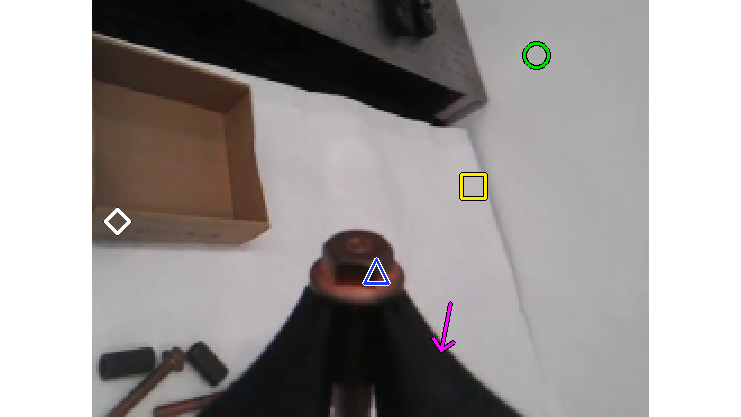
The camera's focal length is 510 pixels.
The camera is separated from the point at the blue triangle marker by 0.104 meters.
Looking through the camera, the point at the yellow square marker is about 0.814 meters away.
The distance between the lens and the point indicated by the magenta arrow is 0.089 meters.
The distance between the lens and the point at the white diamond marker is 0.352 meters.
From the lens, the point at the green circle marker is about 0.783 meters away.
